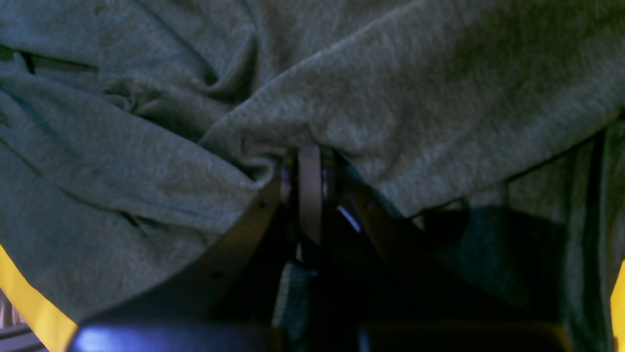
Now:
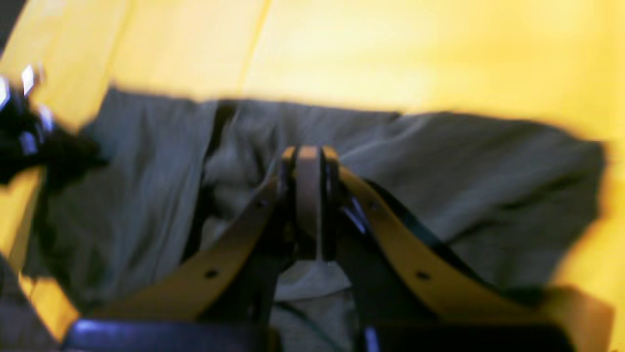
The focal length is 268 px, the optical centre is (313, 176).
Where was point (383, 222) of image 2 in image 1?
on the gripper
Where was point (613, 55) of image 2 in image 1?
out of view
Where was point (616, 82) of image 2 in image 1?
out of view
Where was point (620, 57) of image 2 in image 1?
out of view
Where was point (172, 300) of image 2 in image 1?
on the gripper
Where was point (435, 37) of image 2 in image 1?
out of view
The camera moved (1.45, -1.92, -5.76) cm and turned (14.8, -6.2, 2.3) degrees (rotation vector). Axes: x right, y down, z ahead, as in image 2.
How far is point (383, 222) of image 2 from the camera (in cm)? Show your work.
Match in image 1: it moves with the camera, so can't triangulate
Estimated depth ~ 7.5 cm
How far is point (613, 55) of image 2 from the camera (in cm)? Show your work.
Match in image 1: out of view, so can't triangulate
Estimated depth ~ 13.6 cm
